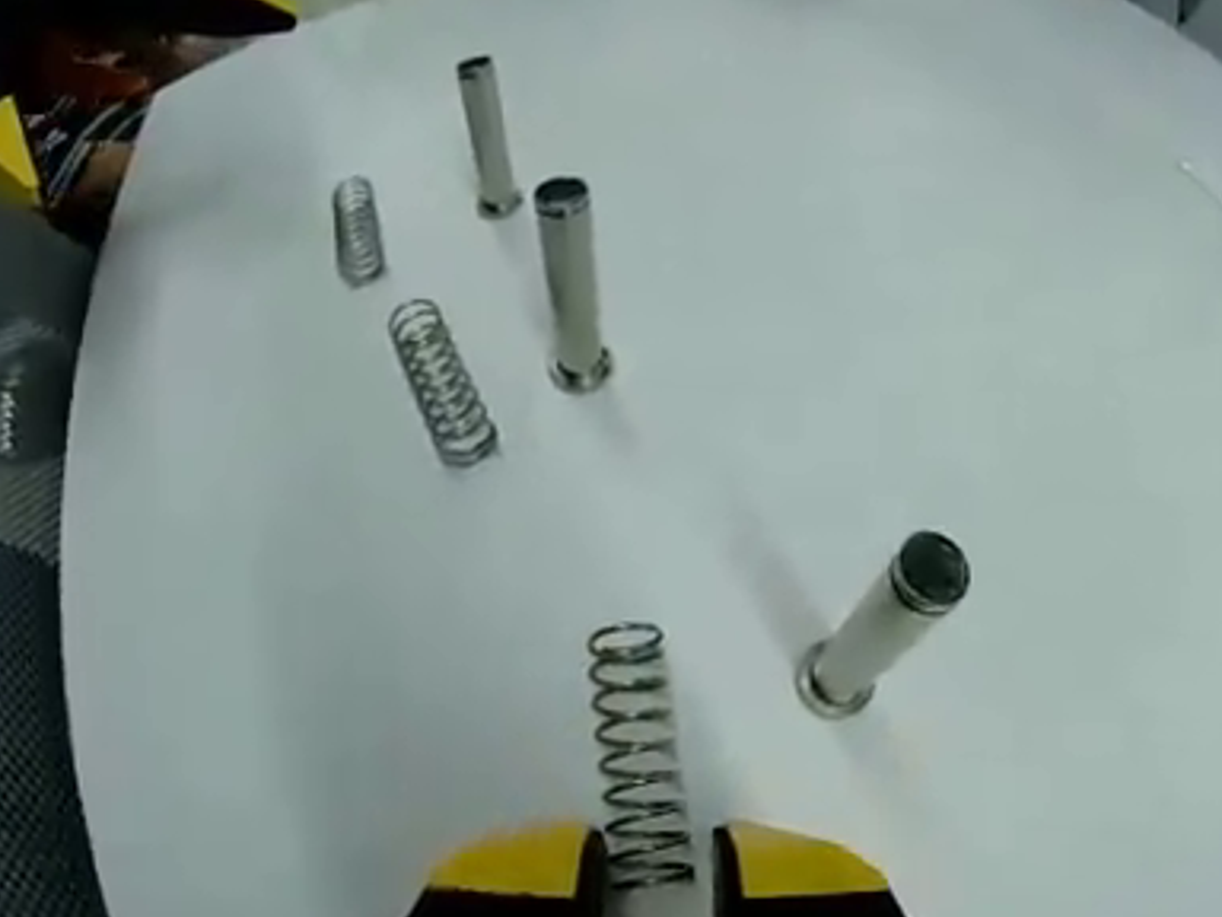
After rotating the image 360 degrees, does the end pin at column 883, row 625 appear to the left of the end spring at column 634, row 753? no
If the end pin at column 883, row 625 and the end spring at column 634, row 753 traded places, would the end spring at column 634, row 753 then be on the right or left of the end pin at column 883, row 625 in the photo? right
